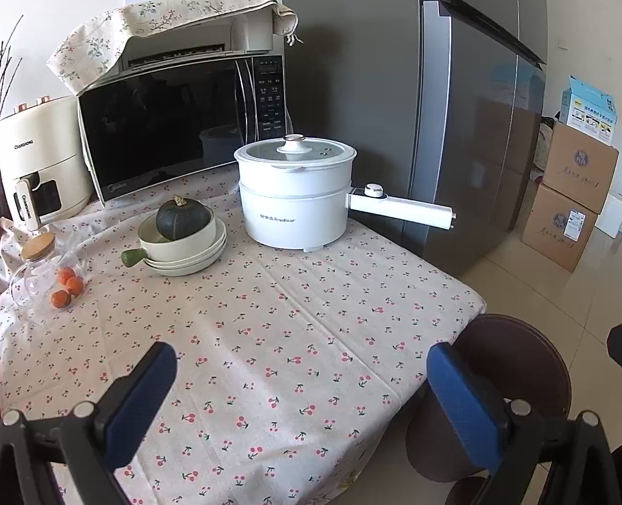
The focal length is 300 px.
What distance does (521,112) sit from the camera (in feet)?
2.396

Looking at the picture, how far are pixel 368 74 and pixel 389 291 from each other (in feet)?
1.647

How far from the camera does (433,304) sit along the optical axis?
44.4 centimetres

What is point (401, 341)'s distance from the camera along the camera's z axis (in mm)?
386

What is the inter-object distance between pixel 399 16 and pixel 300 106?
468mm

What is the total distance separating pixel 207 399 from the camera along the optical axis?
12.40 inches

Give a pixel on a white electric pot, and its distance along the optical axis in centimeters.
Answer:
[297, 193], 49.9 centimeters

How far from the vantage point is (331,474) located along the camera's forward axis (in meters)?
0.262

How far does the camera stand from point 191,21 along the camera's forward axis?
38.7cm

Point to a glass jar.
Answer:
[35, 271]

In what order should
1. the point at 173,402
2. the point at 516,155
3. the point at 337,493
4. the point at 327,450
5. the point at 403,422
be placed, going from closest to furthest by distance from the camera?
the point at 327,450 → the point at 173,402 → the point at 337,493 → the point at 403,422 → the point at 516,155

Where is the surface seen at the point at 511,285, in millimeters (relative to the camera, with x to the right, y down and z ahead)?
(742, 116, 917)

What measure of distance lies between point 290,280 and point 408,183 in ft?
1.170

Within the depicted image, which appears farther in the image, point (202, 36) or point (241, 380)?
point (202, 36)

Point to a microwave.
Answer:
[178,126]

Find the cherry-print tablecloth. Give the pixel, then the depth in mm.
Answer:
(265, 334), 398 mm

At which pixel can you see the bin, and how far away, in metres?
(528,368), 0.421 metres

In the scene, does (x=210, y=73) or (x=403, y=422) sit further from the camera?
(x=403, y=422)

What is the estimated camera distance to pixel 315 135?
34.30 inches

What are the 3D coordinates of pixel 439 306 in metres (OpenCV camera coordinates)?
(0.205, 0.085, 0.439)

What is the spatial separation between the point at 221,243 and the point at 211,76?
34.8 cm

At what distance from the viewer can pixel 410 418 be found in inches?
22.48
